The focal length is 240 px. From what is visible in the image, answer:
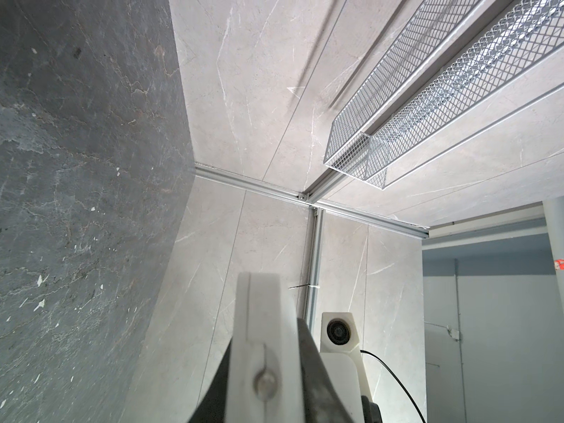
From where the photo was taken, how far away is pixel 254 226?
2.805ft

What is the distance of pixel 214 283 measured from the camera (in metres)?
0.777

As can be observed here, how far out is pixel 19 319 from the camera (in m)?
0.186

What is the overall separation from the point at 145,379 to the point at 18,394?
0.562m

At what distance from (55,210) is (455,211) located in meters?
0.988

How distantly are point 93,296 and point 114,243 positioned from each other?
0.065 metres

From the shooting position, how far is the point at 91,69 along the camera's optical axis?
0.625ft

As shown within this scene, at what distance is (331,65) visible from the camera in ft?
1.264

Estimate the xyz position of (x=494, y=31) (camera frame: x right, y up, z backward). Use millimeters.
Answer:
(252, 200, -283)

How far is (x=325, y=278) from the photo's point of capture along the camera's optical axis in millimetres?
872

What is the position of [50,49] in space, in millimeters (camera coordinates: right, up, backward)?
(-157, 102, -149)

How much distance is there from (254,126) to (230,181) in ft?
1.045

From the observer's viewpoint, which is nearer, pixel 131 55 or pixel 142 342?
pixel 131 55

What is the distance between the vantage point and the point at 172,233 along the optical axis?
0.652 metres

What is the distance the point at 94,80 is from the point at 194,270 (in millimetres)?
650

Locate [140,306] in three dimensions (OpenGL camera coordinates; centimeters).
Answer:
(-31.4, -19.6, -51.9)

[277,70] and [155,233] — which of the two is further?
[155,233]

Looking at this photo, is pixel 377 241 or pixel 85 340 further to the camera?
pixel 377 241

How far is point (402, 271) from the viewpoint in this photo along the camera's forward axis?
969 mm

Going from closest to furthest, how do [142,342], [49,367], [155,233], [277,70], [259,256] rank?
[49,367] → [277,70] → [155,233] → [142,342] → [259,256]

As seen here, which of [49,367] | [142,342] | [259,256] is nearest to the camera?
[49,367]

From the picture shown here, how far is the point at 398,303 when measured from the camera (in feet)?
3.054

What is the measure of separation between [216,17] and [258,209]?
23.45 inches
